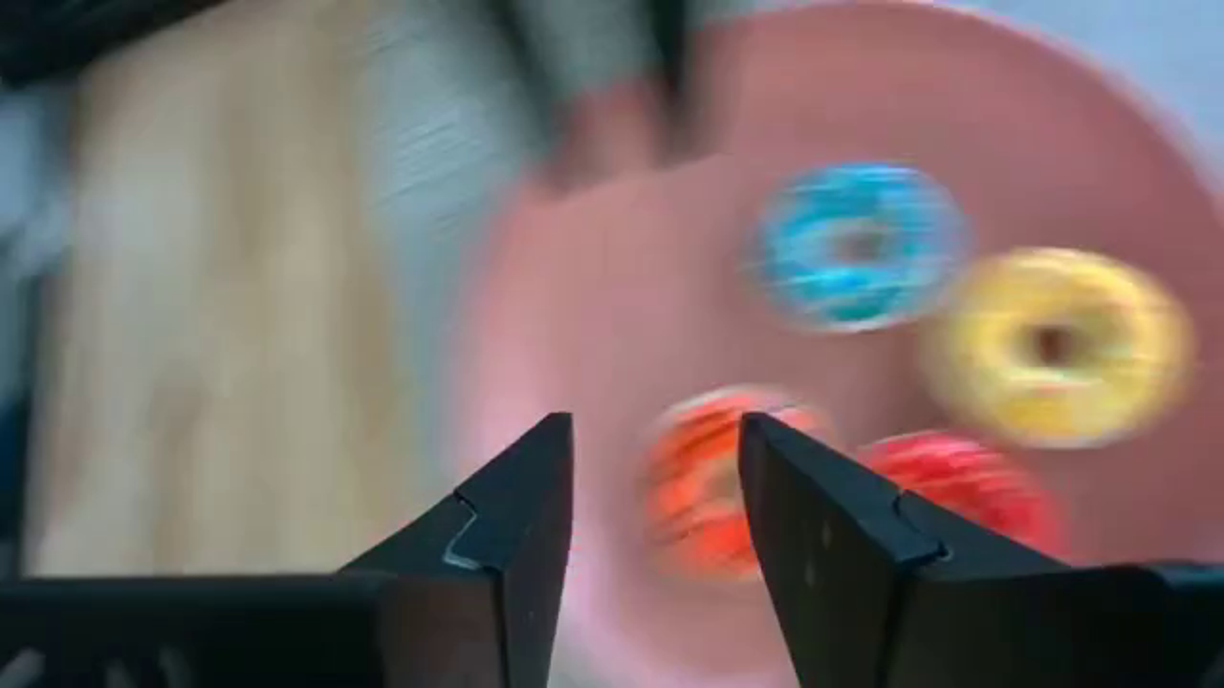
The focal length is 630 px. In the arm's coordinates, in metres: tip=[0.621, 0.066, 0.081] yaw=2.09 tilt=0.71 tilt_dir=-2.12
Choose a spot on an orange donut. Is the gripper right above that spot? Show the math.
Orange donut: pixel (706, 476)
Going straight down, the gripper lands at: (732, 466)
Offset right in the image: about -0.006 m
Offset up in the image: about -0.003 m
Image right, in the arm's axes = (cos(yaw), sin(yaw)) = (cos(2.09), sin(2.09)) = (-0.496, 0.868)
Image up, in the arm's axes = (-sin(yaw), cos(yaw)) = (-0.868, -0.496)
Move = offset right * image right + offset up * image up = -0.006 * (-0.496, 0.868) + (-0.003) * (-0.868, -0.496) = (0.006, -0.004) m
Goal = tip + move = (0.621, 0.066) + (0.006, -0.004) = (0.627, 0.062) m
Distance to move = sqrt(0.006^2 + (-0.004)^2) = 0.007 m
Lined up (within 0.02 m)? 0.007 < 0.02, so yes
